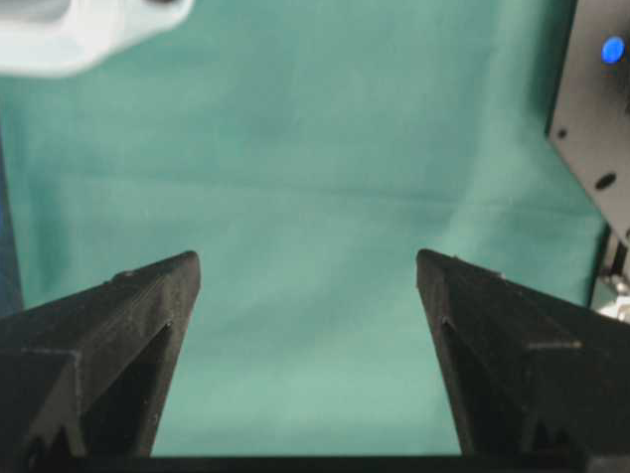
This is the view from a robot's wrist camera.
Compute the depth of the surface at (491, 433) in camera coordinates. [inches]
about 4.6 in
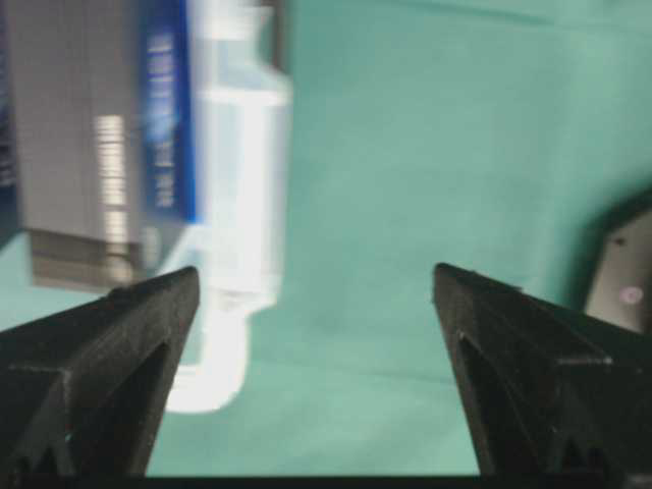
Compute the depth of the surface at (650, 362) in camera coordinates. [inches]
about 3.6 in
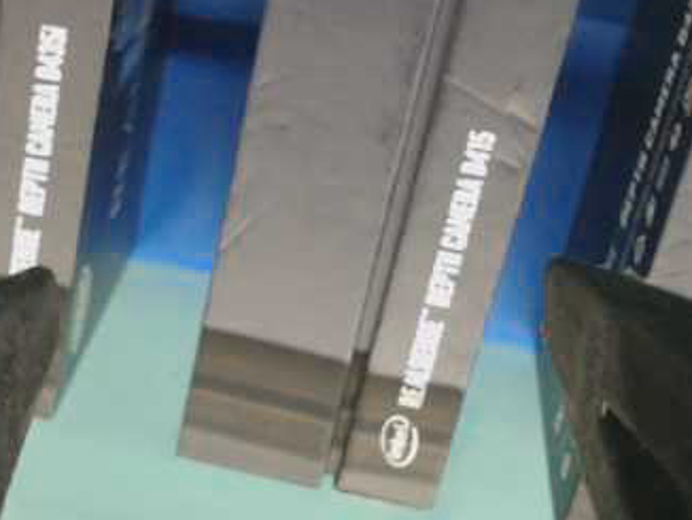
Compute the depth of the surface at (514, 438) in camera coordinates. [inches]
about 13.8 in
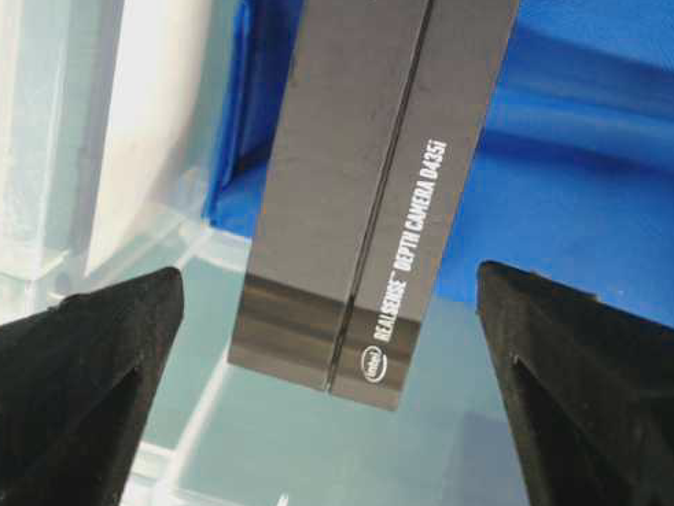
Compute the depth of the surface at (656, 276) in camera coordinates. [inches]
about 12.7 in
